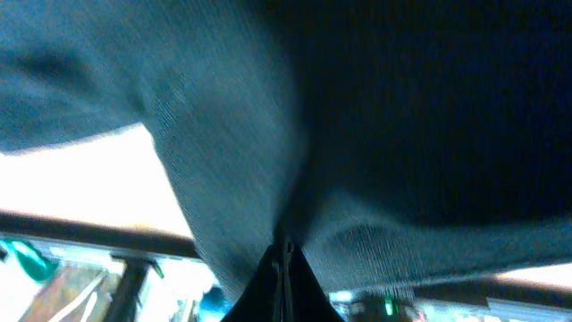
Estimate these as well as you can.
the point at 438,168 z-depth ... 12.5 cm
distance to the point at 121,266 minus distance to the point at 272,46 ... 20.4 cm
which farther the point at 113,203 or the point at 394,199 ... The point at 113,203
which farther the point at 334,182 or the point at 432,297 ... The point at 432,297
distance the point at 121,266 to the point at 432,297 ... 32.3 cm
